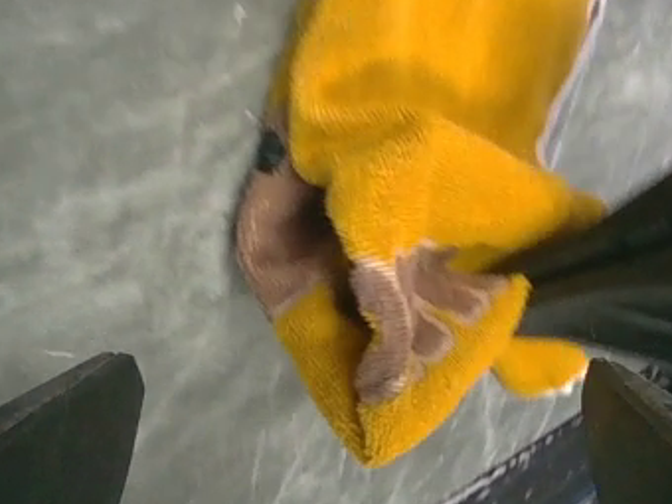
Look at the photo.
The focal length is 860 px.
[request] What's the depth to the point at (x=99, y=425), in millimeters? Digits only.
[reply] 133
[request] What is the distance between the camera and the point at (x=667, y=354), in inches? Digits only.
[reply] 10.3
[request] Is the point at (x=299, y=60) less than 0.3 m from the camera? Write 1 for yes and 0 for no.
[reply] 1
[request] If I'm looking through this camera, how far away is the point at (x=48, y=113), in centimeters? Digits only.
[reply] 19.5
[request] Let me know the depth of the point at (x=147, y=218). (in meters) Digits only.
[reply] 0.222
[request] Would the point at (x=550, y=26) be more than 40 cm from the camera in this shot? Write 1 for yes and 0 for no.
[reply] 0
